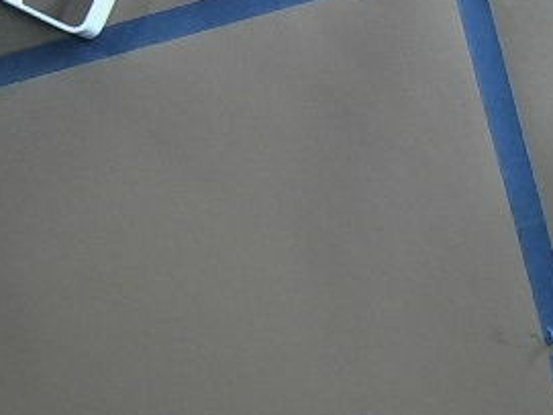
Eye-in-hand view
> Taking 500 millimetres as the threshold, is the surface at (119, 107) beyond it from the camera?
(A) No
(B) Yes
(A)
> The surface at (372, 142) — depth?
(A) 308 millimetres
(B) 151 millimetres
(A)
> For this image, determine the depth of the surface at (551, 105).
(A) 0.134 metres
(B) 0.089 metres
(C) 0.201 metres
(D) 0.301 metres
(D)
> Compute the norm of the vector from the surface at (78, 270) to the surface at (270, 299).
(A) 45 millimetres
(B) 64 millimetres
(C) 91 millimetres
(B)
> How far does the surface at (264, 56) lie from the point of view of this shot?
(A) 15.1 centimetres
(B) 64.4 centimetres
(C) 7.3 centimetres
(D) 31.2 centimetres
(D)
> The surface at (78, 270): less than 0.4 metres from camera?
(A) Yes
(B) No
(A)
